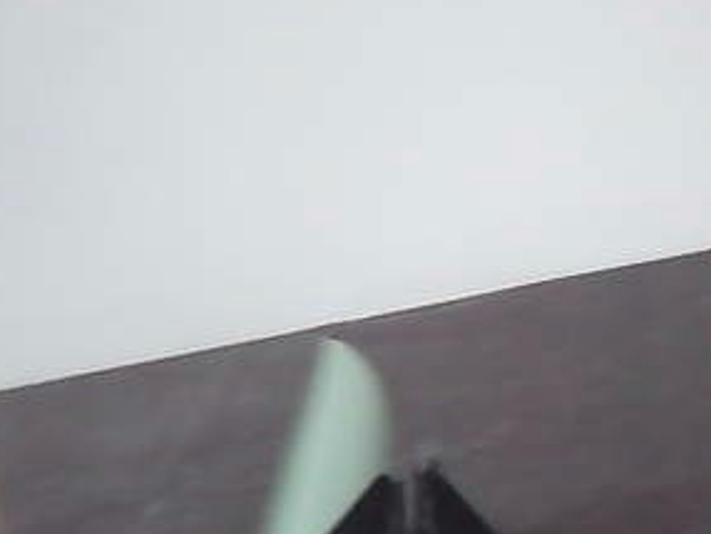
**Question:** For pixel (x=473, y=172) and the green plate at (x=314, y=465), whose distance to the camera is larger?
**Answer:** pixel (x=473, y=172)

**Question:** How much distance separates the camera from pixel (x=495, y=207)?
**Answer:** 77 cm

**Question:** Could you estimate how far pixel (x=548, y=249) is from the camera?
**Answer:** 78 cm

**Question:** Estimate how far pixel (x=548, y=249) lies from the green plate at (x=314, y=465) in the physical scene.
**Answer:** 48 cm

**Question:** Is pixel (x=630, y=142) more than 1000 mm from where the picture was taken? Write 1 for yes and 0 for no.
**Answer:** 0

